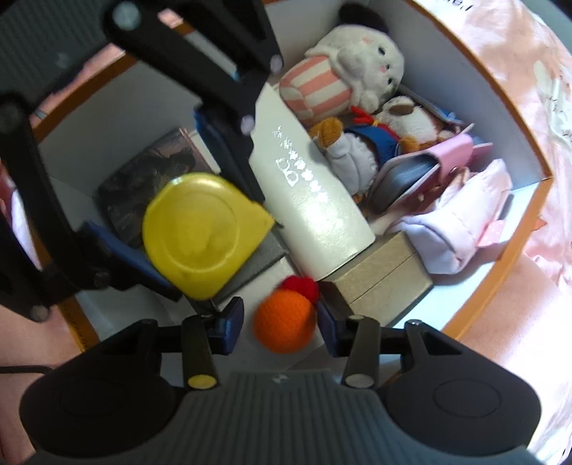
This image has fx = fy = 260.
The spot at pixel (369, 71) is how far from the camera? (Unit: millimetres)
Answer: 162
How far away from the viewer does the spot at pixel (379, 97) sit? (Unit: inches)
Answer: 7.2
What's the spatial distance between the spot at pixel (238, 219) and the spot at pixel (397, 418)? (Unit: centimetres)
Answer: 9.2
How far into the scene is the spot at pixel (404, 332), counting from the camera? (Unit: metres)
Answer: 0.090
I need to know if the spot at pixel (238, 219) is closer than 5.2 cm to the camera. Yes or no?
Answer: no
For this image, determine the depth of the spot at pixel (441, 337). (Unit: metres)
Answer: 0.074
